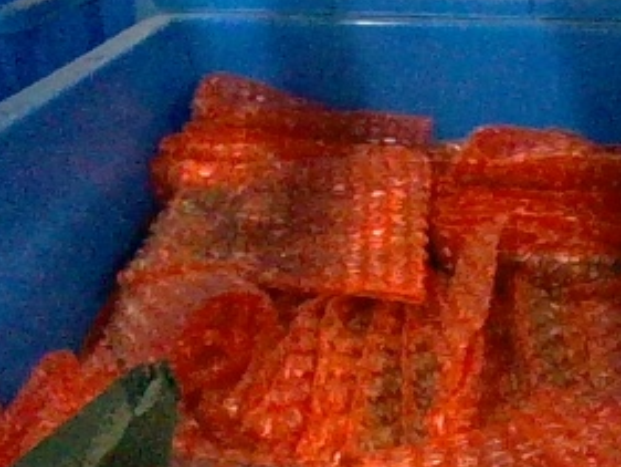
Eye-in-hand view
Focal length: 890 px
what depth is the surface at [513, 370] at about 13.4 in
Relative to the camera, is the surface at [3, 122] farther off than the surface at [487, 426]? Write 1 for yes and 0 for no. 1
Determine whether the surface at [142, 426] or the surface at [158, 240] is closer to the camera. the surface at [142, 426]
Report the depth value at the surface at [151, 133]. about 19.4 in
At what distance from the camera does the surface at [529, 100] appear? about 20.6 in
